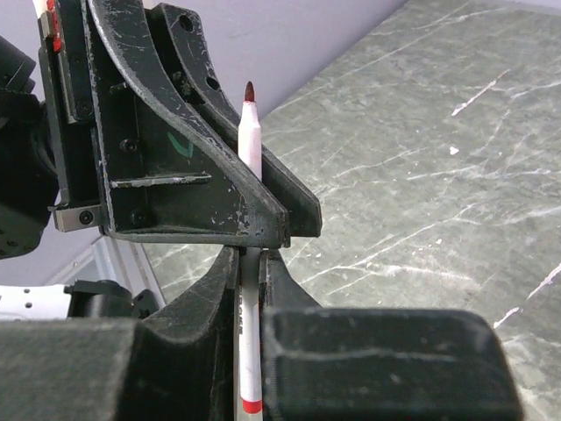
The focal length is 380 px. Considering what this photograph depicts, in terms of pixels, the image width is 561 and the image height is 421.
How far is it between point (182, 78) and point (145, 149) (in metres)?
0.034

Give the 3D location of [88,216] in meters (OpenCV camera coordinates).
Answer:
(-0.081, 0.002, 0.158)

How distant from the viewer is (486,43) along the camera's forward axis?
0.583 m

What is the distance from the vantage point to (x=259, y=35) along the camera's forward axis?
64.4 centimetres

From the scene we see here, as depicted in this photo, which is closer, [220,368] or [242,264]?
[220,368]

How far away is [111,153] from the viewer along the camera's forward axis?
152 millimetres

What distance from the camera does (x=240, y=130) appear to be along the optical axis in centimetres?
13.9

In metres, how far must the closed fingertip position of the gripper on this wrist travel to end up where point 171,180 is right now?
0.045

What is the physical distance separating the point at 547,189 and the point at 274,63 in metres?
0.470

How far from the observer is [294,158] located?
2.014 ft

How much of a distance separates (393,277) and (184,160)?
34.6cm

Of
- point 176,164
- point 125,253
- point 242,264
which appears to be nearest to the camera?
point 242,264

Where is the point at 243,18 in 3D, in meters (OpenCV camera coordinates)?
(-0.061, -0.312, 0.614)

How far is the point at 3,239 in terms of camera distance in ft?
0.790

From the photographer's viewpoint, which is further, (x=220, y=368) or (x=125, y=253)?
(x=125, y=253)

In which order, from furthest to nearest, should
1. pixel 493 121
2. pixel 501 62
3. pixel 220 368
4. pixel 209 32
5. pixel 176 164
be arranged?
1. pixel 209 32
2. pixel 501 62
3. pixel 493 121
4. pixel 176 164
5. pixel 220 368

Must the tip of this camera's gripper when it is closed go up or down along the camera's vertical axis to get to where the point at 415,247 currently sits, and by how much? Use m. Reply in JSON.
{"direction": "down", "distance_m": 0.025}

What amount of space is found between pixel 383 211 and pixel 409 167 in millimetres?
76

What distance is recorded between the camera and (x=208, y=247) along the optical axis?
1.905 ft

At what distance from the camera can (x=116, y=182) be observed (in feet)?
0.499

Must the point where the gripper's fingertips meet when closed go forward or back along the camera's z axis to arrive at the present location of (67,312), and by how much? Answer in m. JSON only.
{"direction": "forward", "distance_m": 0.233}

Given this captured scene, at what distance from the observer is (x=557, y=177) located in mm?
424

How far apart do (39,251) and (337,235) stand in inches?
20.82

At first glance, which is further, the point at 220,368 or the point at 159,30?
the point at 159,30

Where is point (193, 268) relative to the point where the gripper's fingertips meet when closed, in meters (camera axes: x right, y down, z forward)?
(-0.122, 0.070, 0.421)

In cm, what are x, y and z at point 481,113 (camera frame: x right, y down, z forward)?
(27.0, -13.0, 51.4)

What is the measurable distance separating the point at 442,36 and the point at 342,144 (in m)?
0.261
